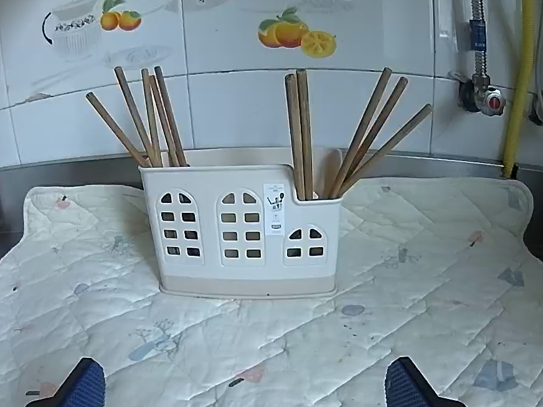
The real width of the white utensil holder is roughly 18.9 cm.
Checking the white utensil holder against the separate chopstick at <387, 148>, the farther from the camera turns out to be the white utensil holder.
